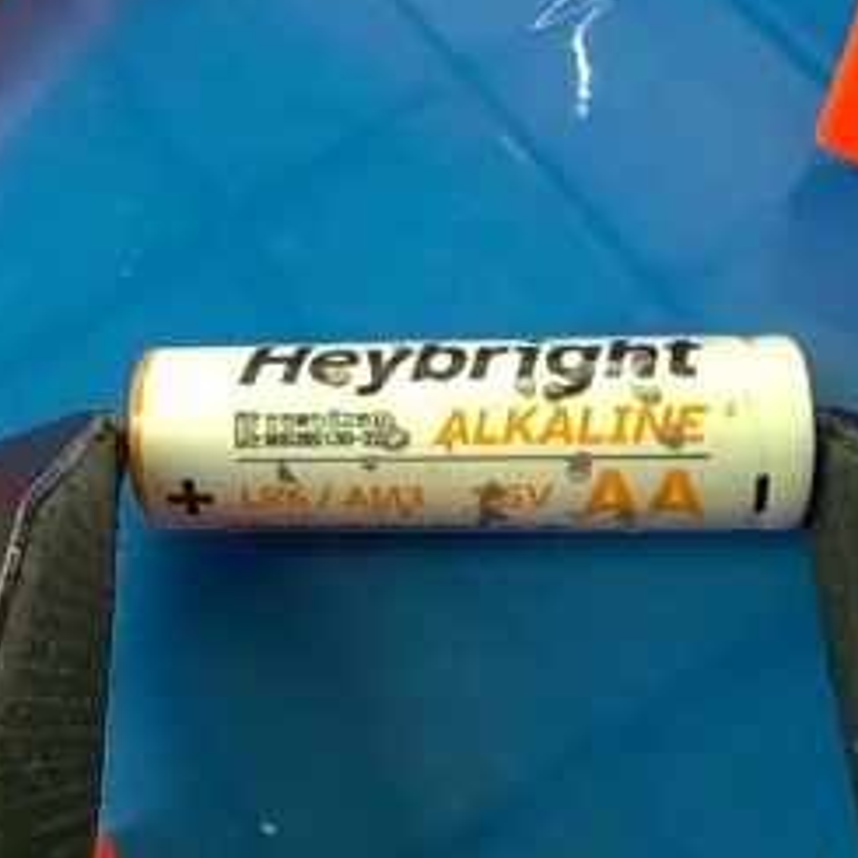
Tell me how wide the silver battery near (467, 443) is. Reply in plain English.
About 14 mm across.
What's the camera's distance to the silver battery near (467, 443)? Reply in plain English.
Its depth is about 101 mm.
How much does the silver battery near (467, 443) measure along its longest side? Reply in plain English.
It's about 48 mm long.
